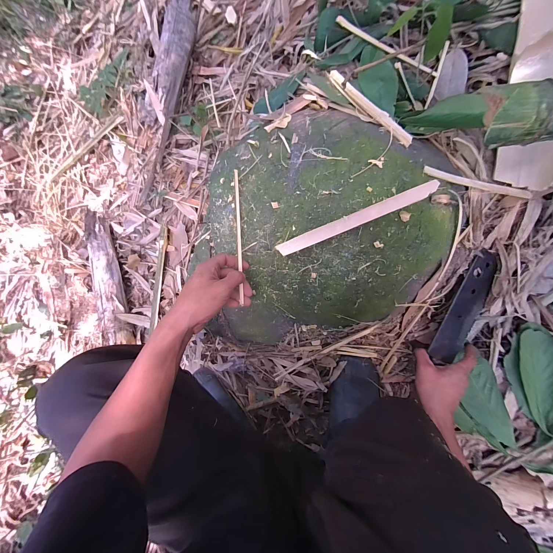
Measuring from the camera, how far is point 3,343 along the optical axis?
102.9cm

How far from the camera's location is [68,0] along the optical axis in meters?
1.099

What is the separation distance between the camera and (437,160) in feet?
1.336

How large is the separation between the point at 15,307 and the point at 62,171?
62.8 cm

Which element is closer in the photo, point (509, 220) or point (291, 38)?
point (509, 220)

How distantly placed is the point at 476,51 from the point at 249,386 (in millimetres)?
832

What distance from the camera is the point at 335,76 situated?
1.523 ft

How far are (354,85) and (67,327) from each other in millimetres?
1235

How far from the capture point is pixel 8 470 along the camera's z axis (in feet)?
3.215

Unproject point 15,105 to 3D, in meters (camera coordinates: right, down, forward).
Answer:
(-1.081, -0.707, 1.023)

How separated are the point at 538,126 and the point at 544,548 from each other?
0.744 metres

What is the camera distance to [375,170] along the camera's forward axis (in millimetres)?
371

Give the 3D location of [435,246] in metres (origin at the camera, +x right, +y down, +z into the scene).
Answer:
(0.251, -0.047, 0.391)

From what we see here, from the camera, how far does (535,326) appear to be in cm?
42.2

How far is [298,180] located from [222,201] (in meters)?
0.136

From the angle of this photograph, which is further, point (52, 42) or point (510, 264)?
point (52, 42)

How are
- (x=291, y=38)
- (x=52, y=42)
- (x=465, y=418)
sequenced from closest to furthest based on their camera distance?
(x=465, y=418) < (x=291, y=38) < (x=52, y=42)

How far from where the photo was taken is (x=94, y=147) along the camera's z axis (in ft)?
3.150

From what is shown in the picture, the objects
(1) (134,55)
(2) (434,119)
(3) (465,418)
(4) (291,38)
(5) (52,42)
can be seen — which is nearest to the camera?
(2) (434,119)

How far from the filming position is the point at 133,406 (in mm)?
292

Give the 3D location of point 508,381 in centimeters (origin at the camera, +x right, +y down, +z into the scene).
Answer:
(42.1, 19.0, 44.9)

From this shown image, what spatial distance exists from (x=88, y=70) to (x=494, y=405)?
1.602 m

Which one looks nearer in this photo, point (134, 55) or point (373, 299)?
point (373, 299)
